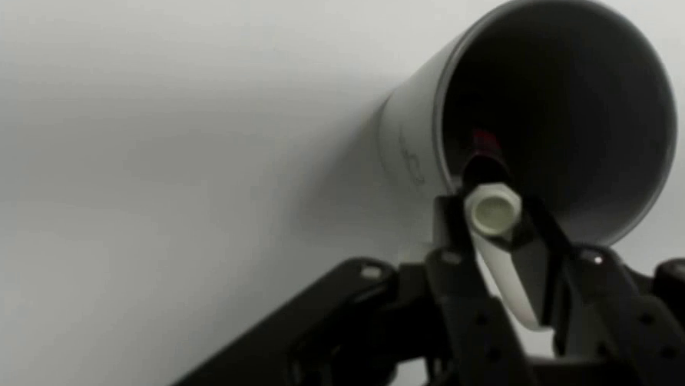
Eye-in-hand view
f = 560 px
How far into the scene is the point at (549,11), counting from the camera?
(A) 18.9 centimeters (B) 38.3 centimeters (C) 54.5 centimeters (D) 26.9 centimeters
(A) 18.9 centimeters
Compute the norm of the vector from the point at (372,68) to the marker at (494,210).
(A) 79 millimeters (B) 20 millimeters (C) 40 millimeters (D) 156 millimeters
(D) 156 millimeters
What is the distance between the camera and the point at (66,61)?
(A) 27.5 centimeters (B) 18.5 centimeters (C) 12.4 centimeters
(A) 27.5 centimeters
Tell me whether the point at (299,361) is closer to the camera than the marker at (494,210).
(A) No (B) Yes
(B) Yes
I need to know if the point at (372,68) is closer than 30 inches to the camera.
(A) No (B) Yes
(B) Yes
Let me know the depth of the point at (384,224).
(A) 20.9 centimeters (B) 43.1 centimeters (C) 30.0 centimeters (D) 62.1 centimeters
(C) 30.0 centimeters
